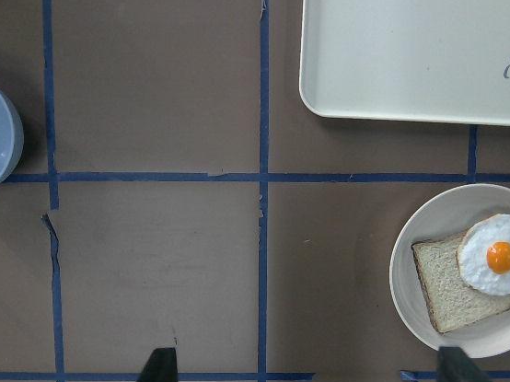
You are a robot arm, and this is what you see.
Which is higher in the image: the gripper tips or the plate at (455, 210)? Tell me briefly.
In the image, the plate at (455, 210) appears higher than the gripper tips.

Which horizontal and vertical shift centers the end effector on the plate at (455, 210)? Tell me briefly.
Correction is 19.6 centimetres right and 1.4 centimetres up.

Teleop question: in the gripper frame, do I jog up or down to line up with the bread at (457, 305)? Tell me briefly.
The gripper should go down.

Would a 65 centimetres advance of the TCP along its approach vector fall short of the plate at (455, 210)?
Nope.

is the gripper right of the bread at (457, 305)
Nope.

